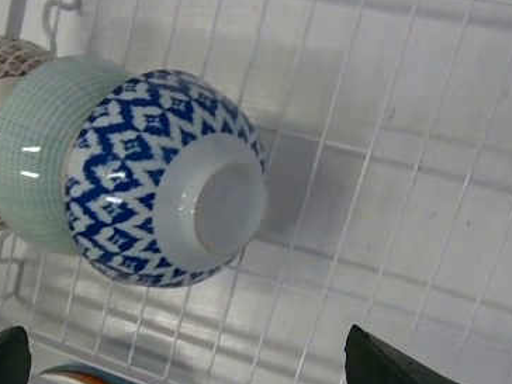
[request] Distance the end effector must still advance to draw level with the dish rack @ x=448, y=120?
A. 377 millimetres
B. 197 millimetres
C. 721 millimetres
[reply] B.
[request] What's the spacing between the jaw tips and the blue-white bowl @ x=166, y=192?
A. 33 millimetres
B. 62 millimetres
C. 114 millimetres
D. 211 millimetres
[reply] C.
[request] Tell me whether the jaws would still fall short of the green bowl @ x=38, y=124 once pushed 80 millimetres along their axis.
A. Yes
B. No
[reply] A.
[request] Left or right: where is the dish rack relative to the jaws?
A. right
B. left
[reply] A.
